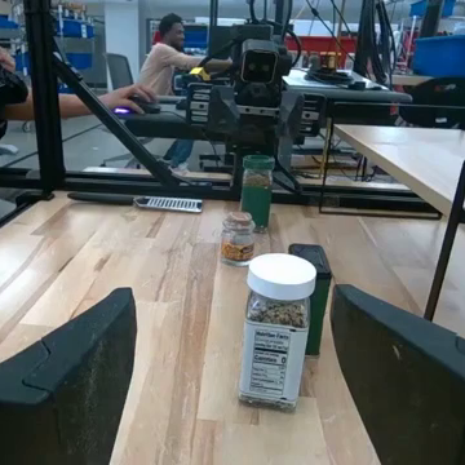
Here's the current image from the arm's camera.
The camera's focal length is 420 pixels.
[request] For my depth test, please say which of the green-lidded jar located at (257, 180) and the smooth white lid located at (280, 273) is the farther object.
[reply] The green-lidded jar is more distant.
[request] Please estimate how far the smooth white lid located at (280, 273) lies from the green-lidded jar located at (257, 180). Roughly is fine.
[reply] It's about 32 cm.
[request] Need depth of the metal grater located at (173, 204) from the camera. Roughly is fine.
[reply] Somewhere near 72 cm.
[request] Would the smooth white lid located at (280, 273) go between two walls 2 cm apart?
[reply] No
